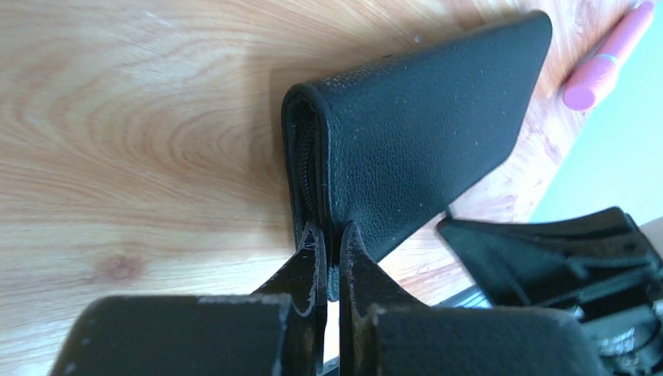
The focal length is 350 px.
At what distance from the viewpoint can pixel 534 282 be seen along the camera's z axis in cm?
23.6

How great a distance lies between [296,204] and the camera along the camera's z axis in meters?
0.145

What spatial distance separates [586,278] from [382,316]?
0.242 metres

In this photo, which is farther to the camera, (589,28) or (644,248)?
(589,28)

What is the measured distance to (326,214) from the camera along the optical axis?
13.5 cm

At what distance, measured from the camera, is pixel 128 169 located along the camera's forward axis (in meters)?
0.103

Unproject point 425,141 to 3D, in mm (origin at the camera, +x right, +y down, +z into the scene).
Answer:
(47, -23, 174)

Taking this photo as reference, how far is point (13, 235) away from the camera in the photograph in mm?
91

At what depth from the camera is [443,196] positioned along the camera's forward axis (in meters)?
0.212

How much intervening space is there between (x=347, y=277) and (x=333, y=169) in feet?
0.165

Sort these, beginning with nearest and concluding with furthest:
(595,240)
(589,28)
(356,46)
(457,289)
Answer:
(356,46) < (595,240) < (589,28) < (457,289)

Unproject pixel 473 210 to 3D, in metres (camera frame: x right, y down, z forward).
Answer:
(0.158, 0.025, 0.381)

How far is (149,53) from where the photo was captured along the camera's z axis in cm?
9.3

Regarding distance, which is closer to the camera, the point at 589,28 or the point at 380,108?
the point at 380,108

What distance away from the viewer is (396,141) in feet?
0.505

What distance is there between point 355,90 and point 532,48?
176 mm

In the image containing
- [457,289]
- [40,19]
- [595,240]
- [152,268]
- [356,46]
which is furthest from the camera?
[457,289]

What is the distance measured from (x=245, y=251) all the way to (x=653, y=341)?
262mm

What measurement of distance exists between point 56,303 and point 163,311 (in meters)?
0.103

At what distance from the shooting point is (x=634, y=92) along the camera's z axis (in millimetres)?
629

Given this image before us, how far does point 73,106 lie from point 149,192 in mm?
33

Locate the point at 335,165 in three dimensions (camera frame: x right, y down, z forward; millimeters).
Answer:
(2, -8, 129)

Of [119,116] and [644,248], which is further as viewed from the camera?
[644,248]
